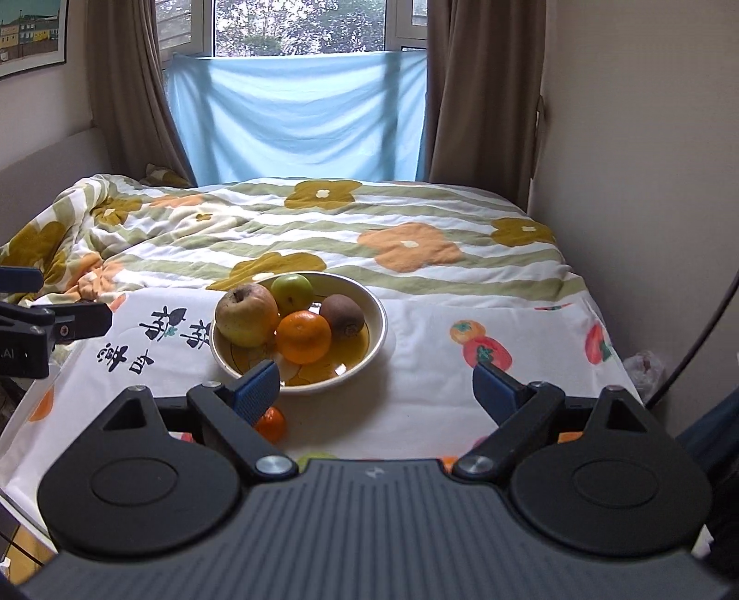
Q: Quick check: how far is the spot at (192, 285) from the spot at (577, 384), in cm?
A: The distance is about 85.4 centimeters.
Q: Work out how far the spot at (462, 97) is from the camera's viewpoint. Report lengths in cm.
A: Looks like 127.8 centimeters.
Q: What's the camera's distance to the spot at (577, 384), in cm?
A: Estimated at 34.2 centimeters.
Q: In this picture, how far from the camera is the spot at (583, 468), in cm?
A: 4.6 centimeters from the camera.
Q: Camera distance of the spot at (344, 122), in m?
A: Its depth is about 1.519 meters.
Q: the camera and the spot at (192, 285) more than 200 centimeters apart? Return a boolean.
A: false
